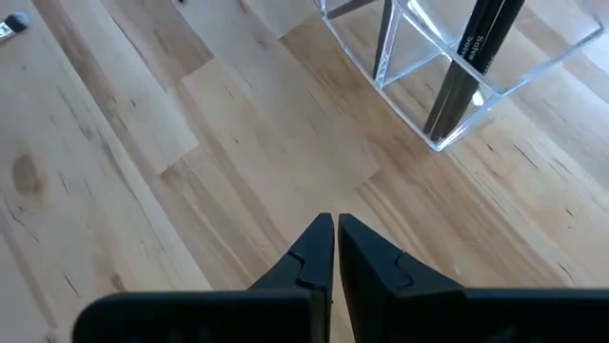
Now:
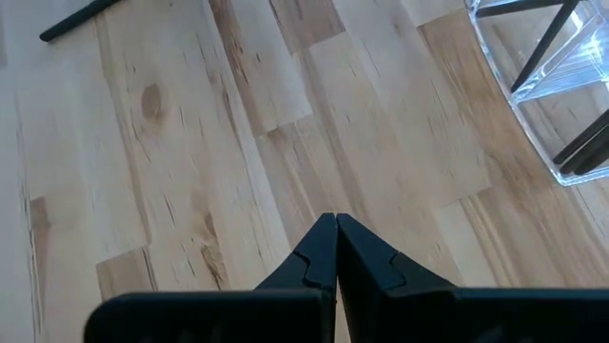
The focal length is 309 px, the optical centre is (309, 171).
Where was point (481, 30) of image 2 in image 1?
[335, 30]
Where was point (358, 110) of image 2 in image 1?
[243, 130]
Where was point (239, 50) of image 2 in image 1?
[111, 100]
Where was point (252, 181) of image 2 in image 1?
[154, 228]
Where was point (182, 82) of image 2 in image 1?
[56, 146]
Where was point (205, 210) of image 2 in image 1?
[110, 272]
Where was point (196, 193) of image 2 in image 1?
[97, 258]
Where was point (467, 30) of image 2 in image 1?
[325, 33]
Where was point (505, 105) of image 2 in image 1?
[374, 92]
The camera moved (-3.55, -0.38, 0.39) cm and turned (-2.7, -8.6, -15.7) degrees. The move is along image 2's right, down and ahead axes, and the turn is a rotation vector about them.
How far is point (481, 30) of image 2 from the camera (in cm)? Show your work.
In image 1: (335, 30)
Lens distortion: small
Without the rotation = (335, 30) rotated by (2.7, 8.6, 15.7) degrees = (425, 27)
Shift in x = 425 - 481 = -56 px
Pixels from centre = 425 - 309 = 116 px
Depth = (focal length · move right - pixels from centre · move ahead) / shift = (309 · (-3.55) - 116 · 0.39) / (-56) = (-1096.95 - 45.24) / (-56) = -1142.19 / (-56) = 20.4 cm
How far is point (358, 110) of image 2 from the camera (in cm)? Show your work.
In image 1: (243, 130)
Lens distortion: small
Without the rotation = (243, 130) rotated by (2.7, 8.6, 15.7) degrees = (305, 106)
Shift in x = 305 - 358 = -53 px
Pixels from centre = 305 - 309 = -4 px
Depth = (focal length · move right - pixels from centre · move ahead) / shift = (309 · (-3.55) - (-4) · 0.39) / (-53) = (-1096.95 - (-1.56)) / (-53) = -1095.39 / (-53) = 20.7 cm
